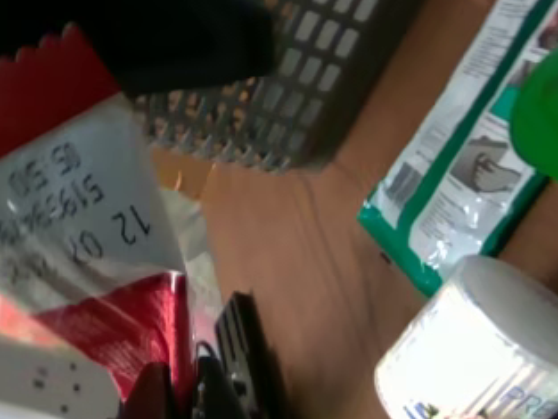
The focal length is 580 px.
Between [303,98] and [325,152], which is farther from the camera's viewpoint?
[325,152]

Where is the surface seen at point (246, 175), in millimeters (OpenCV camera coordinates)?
(-49, -50, 854)

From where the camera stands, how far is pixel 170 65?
13.4cm

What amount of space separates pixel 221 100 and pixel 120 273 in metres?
0.484

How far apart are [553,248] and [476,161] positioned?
0.252 ft

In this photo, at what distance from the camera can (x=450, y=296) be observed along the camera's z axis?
317 mm

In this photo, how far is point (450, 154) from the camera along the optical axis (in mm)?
439

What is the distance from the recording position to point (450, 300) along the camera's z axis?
0.316 meters

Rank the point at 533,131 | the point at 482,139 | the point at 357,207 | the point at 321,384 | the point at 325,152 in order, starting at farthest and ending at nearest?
the point at 325,152 > the point at 357,207 > the point at 321,384 > the point at 482,139 > the point at 533,131

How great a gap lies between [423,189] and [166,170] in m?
0.642

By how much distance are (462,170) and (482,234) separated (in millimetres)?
48

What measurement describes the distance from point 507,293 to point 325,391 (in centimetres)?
23.6

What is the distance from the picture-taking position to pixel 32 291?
81 millimetres

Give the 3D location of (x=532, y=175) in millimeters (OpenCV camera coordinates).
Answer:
(149, -21, 379)

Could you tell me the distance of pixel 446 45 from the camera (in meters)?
0.517

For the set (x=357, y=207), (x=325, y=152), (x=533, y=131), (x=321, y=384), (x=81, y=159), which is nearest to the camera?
(x=81, y=159)

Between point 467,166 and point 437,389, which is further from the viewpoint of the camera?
point 467,166

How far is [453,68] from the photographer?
0.497 metres

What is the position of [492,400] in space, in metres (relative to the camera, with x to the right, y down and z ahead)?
(0.097, 0.089, 0.293)

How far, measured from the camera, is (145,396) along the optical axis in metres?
0.076

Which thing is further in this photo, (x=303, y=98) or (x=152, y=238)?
(x=303, y=98)

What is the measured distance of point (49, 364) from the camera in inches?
17.79

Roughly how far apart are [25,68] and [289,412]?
51.9cm
